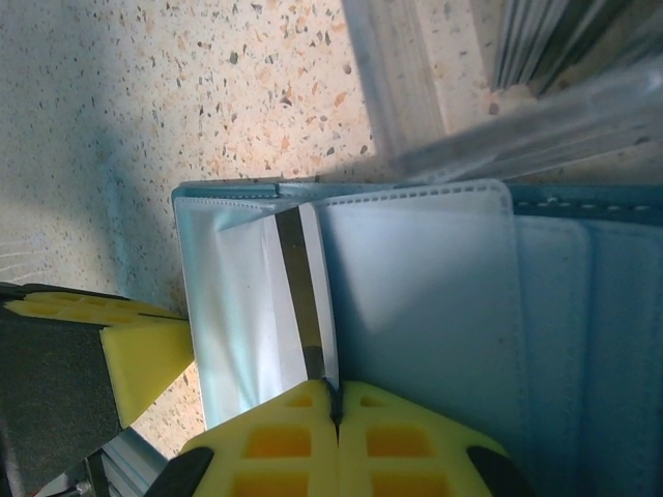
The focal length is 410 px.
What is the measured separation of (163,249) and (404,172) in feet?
0.391

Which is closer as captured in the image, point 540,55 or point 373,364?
point 540,55

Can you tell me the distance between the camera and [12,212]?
1.068 ft

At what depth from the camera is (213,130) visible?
0.128 metres

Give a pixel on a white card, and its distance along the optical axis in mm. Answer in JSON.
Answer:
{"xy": [254, 311], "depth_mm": 125}

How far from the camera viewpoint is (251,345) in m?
0.130

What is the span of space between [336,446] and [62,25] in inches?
8.65

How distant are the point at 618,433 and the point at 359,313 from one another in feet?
0.166

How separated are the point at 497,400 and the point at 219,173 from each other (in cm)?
10.3

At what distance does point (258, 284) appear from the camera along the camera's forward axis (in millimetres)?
120

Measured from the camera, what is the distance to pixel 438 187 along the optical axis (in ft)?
0.245

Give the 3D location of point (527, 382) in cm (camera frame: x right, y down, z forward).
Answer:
(3.4, 2.3, 7.1)

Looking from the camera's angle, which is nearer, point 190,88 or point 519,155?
point 519,155

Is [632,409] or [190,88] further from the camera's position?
[190,88]

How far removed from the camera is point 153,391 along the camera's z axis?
0.473 feet

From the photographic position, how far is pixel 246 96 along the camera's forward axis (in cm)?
11.5

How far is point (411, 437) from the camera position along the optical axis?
71 mm

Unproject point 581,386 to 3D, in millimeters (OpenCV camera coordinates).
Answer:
(41, 22, 66)
